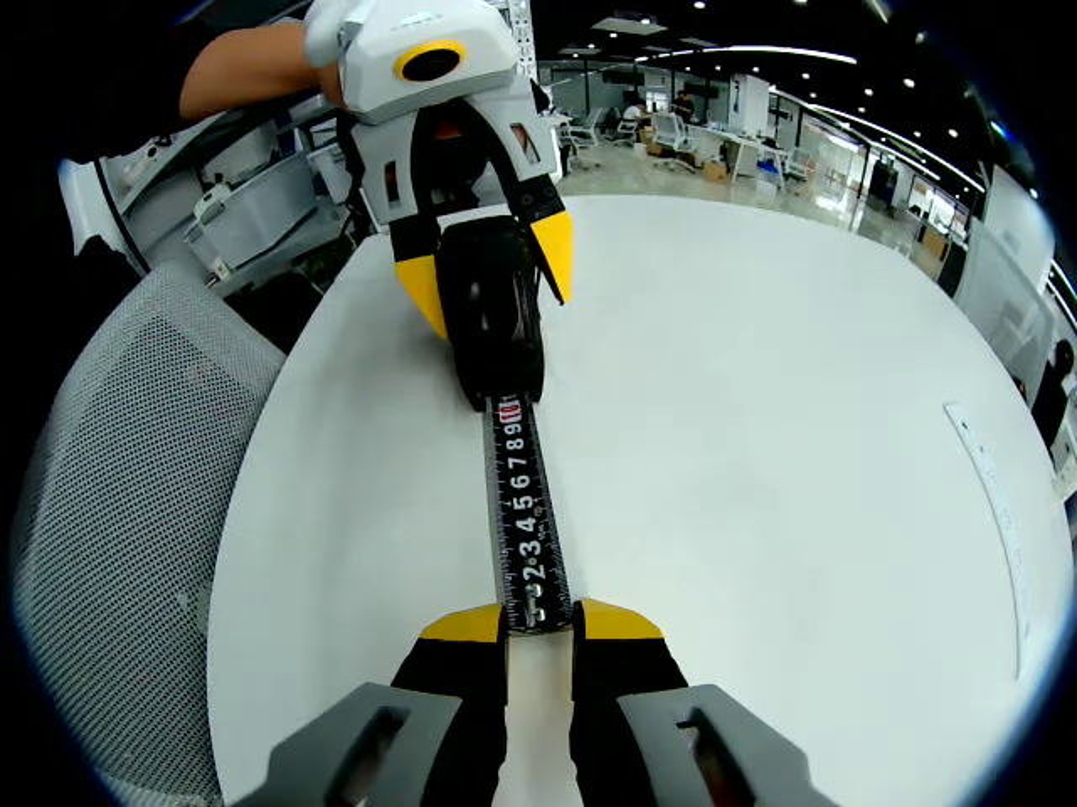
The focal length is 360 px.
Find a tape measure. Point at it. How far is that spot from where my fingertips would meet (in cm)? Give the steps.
Where the fingertips would meet: pixel (553, 591), depth ≈ 12.5 cm
Tape measure: pixel (535, 596), depth ≈ 11.6 cm
Forward = object depth - fingertip depth = 11.6 - 12.5 = -0.9 cm
Right of the fingertips ≈ -0.6 cm
Down from the fingertips ≈ -0.3 cm
Distance = √(forward² + right² + down²) = √((-0.9)² + (-0.6)² + (-0.3)²) = 1.1 cm
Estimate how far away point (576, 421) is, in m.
0.176
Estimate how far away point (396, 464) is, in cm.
17.0
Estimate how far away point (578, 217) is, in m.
0.353
